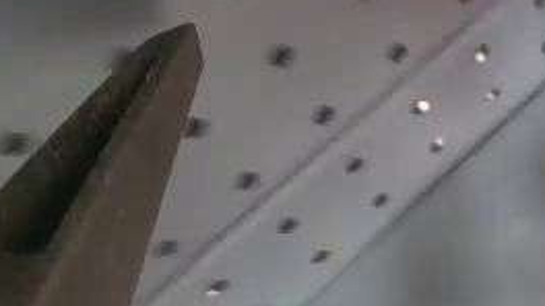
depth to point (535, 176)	0.20 m
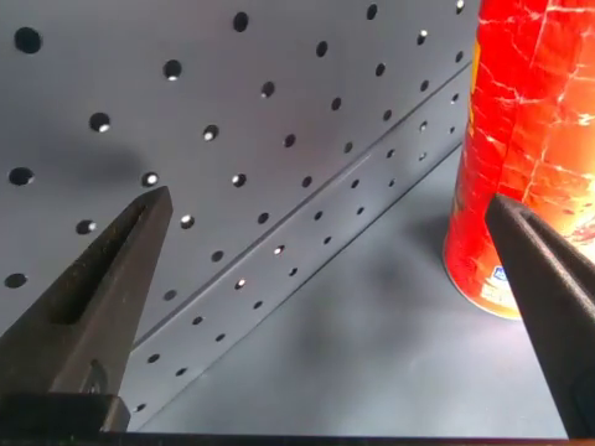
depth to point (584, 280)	0.09 m
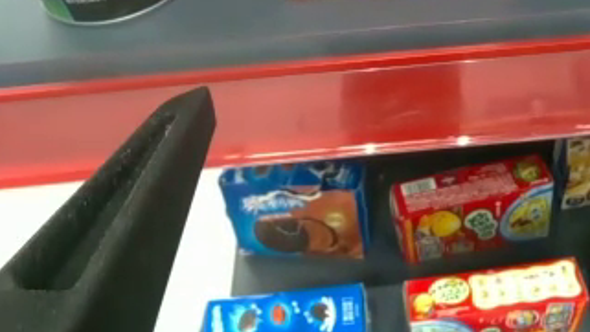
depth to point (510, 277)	0.47 m
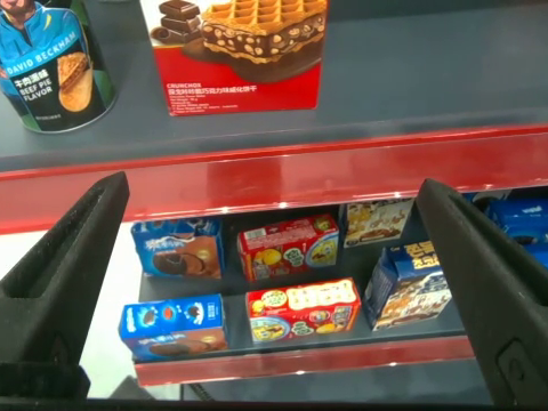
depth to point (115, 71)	0.28 m
